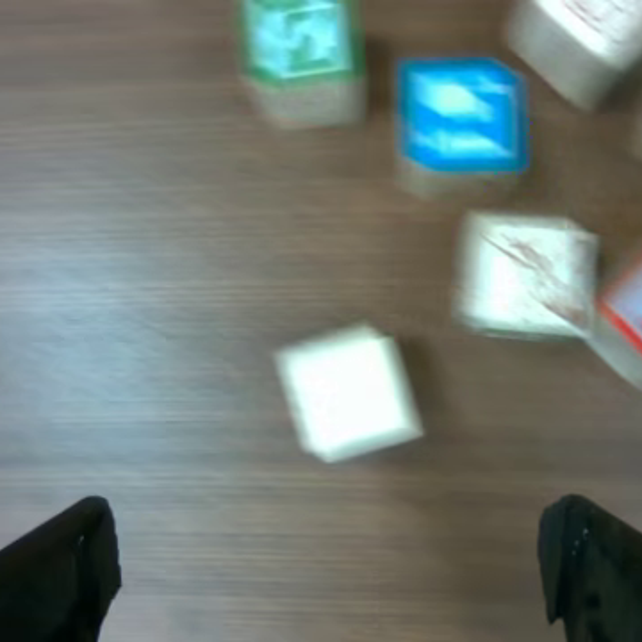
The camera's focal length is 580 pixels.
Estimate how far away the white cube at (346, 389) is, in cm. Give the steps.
Physical size: about 3.5 cm
Opposite edges: (331, 336), (365, 452)
Apparent size = sqrt((365 - 331)^2 + (452 - 336)^2) = 121 px
Depth = focal length * physical size / apparent size = 580 * 3.5 / 121 = 16.8 cm
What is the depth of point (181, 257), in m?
0.21
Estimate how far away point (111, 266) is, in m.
0.21
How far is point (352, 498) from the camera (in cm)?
19.5
